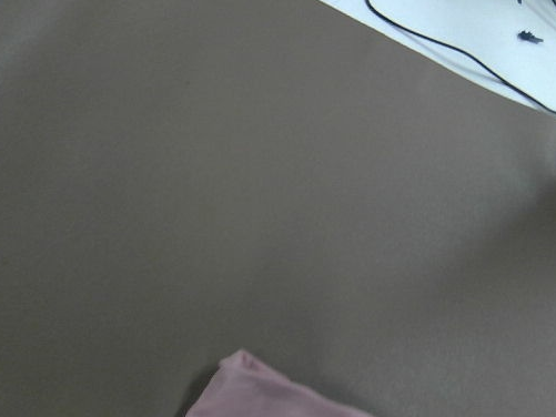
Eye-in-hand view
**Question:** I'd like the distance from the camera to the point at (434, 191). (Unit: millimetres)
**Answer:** 305

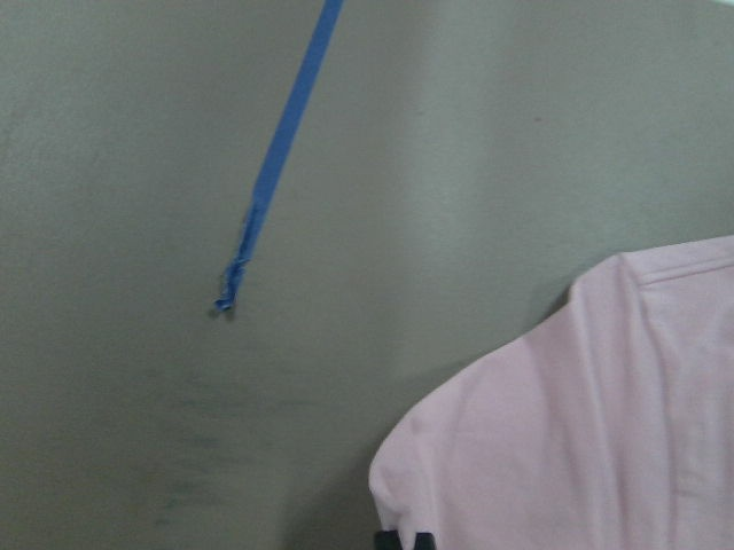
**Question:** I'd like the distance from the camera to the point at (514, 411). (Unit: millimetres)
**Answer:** 220

